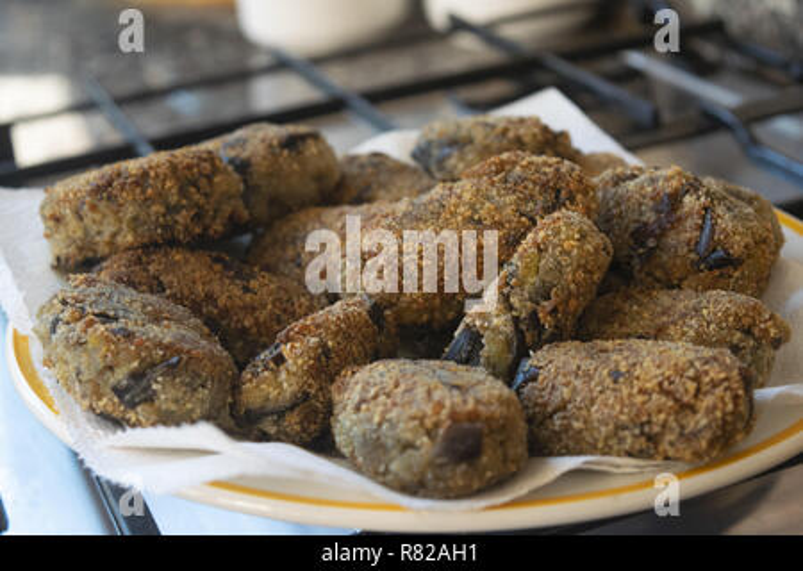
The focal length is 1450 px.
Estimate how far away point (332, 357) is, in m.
0.411
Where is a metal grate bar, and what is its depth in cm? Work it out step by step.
Pixel: (570, 74)
Edge pixels: (450, 16), (657, 116)
Apparent size = sqrt((657 - 450)**2 + (116 - 16)**2) = 230 px
Real size ~ 9.9 cm
Distance = focal length * real size / apparent size = 1450 * 9.9 / 230 = 62.4 cm
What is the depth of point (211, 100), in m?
0.788
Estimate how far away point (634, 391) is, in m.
0.385
